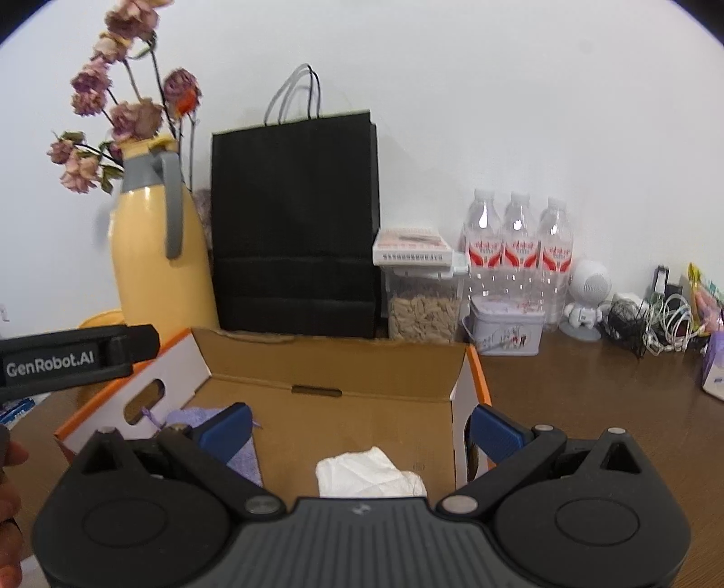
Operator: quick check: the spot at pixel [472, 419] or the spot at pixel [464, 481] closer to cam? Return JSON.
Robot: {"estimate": "spot at pixel [472, 419]"}
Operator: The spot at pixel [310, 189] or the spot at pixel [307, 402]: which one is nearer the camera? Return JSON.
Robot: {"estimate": "spot at pixel [307, 402]"}
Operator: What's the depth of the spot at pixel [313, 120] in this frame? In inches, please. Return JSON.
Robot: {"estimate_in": 15.3}
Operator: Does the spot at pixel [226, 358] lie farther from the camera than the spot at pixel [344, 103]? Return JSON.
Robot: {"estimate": false}
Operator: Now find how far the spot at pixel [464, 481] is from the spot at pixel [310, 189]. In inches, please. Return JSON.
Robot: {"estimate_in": 15.4}
